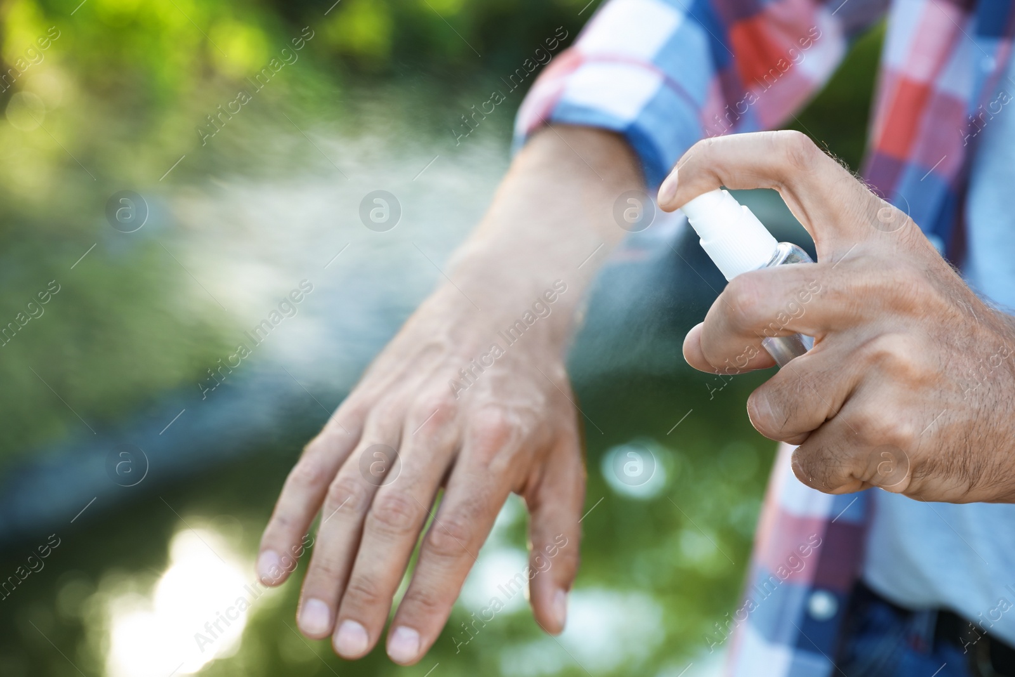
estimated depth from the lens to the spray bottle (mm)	268
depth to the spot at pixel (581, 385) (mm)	399
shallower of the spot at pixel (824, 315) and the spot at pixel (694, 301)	spot at pixel (824, 315)
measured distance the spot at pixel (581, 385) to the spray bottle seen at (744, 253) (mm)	146
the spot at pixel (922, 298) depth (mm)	248
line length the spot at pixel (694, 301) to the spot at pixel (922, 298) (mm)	100
